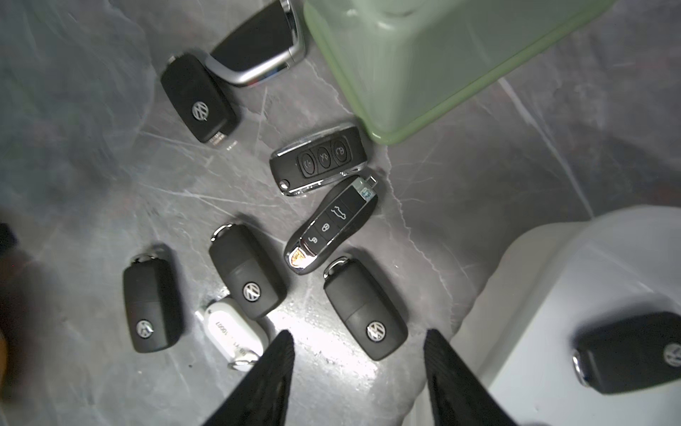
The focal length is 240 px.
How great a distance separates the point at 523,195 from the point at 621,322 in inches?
3.84

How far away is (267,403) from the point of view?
0.07 meters

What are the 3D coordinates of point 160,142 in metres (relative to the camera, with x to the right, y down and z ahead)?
(-0.158, -0.051, 0.200)

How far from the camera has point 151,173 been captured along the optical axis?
7.89 inches

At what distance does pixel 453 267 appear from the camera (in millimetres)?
171

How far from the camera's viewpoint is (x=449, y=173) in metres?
0.17

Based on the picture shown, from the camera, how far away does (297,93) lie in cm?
18.6

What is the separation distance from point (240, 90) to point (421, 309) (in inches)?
8.33

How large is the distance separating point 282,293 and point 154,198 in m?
0.14

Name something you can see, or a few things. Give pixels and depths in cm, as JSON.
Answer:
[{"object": "VW key", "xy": [365, 313], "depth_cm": 16.2}]

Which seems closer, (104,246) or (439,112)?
(439,112)

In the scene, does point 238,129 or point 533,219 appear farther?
point 238,129

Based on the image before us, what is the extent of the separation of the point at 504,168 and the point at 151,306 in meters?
0.28

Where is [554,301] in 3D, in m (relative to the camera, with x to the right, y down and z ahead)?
(0.140, 0.060, 0.163)

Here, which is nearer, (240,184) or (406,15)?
(406,15)

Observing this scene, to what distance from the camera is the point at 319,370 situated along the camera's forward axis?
0.18 metres

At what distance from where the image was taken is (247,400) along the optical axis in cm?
6.1

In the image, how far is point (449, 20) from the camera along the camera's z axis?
8.4cm
